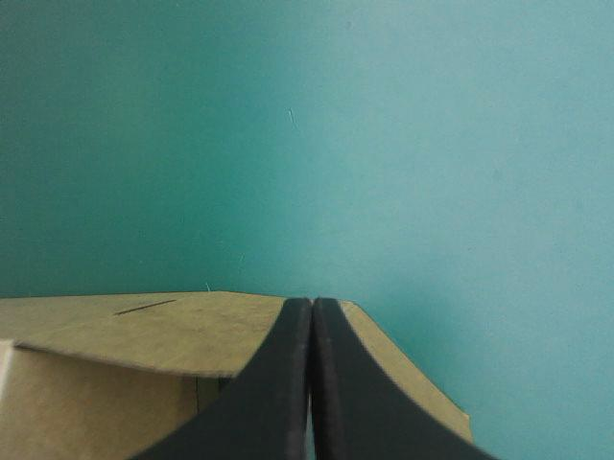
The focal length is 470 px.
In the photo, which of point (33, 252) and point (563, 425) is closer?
point (563, 425)

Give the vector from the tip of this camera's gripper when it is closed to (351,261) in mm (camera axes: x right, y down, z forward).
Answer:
(33, 8, 231)

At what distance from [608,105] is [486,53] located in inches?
3.57

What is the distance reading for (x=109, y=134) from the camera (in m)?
0.421

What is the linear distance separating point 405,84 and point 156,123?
0.213m

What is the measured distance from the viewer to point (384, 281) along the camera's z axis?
345mm

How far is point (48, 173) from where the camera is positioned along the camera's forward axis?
0.428 meters

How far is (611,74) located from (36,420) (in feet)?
1.290

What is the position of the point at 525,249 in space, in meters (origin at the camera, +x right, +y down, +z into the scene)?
(0.148, 0.028, 0.323)

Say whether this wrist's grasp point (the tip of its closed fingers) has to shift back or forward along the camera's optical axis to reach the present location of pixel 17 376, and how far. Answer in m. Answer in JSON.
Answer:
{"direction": "forward", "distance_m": 0.060}

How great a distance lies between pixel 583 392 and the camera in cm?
29.7

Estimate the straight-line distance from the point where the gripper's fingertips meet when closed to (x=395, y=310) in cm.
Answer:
22.9

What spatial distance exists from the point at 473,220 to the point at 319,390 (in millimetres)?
272

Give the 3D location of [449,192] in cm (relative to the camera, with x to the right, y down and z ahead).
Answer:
(10.4, -1.1, 34.4)

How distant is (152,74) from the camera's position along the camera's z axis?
0.422 m

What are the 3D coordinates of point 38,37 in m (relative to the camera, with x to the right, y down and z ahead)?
(-0.249, -0.159, 0.446)

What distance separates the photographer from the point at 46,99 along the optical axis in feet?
1.434

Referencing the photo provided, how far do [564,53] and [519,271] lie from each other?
162 mm

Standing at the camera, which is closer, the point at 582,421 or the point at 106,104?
the point at 582,421

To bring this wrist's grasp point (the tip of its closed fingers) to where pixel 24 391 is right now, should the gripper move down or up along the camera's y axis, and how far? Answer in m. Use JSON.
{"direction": "down", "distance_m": 0.039}

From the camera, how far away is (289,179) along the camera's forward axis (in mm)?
378

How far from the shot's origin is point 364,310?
1.128 ft

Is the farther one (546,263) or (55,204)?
(55,204)

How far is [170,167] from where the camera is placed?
40.4 cm
